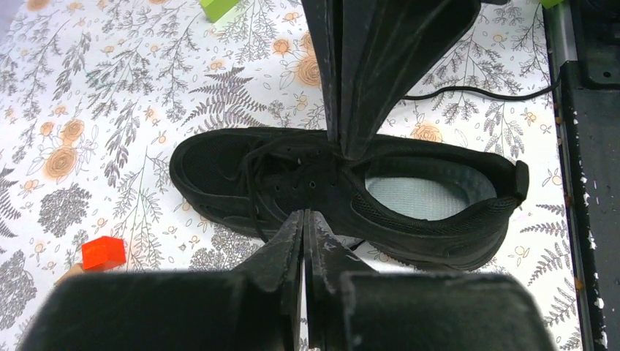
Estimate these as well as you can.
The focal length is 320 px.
Moving straight along its axis, the tool tip reaches the level of the red block located at x=104, y=257 after 4.9 cm.
Measured against the claw, the red block located at x=104, y=257 lies left.
